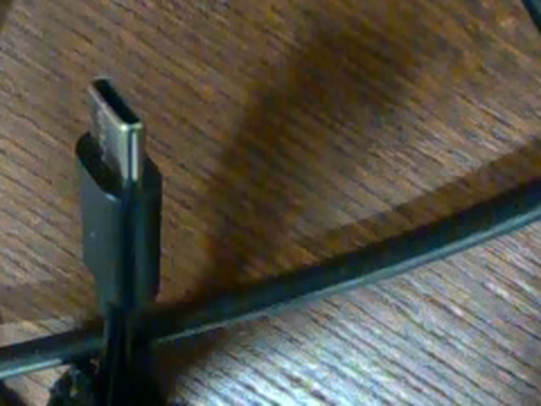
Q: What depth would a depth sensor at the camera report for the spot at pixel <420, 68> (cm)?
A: approximately 8.2 cm
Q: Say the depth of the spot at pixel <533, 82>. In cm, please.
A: approximately 8.2 cm
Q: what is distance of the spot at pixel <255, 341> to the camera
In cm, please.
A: approximately 9.5 cm
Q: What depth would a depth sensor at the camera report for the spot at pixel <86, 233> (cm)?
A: approximately 8.2 cm
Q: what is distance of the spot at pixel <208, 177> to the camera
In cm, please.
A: approximately 8.7 cm
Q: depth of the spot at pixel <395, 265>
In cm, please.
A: approximately 8.9 cm
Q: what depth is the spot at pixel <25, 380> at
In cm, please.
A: approximately 9.9 cm
